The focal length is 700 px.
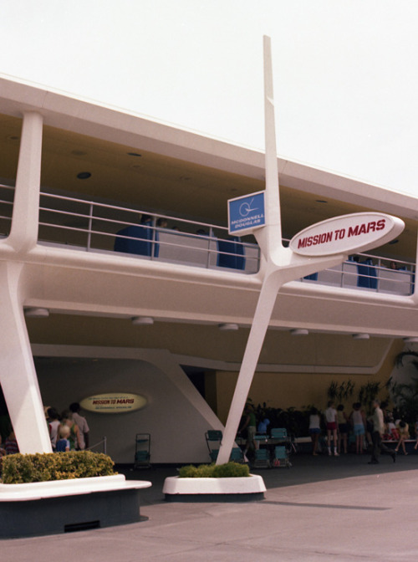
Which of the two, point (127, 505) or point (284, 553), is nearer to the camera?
point (284, 553)

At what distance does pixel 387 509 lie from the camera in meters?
10.5

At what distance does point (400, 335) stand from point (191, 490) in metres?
10.5

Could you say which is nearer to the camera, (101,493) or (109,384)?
(101,493)

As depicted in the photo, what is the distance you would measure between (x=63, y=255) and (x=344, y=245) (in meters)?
4.94

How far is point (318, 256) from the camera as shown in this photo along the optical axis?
11938 mm

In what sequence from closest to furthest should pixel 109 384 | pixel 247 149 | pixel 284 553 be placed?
pixel 284 553 < pixel 247 149 < pixel 109 384

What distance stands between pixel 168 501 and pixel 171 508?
89cm

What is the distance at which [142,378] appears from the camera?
65.6ft

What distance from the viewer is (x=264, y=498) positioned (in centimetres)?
1247

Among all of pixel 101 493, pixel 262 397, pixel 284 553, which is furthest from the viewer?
pixel 262 397

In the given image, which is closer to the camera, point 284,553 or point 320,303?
point 284,553

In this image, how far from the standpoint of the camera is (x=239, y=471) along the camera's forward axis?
12.4 m

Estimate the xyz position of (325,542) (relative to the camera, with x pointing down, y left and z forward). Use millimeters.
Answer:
(3003, -1340, 8031)

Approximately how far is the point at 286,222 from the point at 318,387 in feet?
24.1

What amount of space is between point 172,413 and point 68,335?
13.2 feet

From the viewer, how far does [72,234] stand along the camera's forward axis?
61.4ft

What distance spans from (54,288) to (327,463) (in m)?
9.71

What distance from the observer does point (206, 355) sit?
21.3 metres

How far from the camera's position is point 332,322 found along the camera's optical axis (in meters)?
18.2

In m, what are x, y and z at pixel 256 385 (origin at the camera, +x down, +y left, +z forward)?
(3.48, -1.58, 23.36)

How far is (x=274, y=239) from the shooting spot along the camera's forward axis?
13.0 m

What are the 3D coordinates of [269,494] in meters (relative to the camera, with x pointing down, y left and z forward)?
(3.98, -1.13, 13.02)
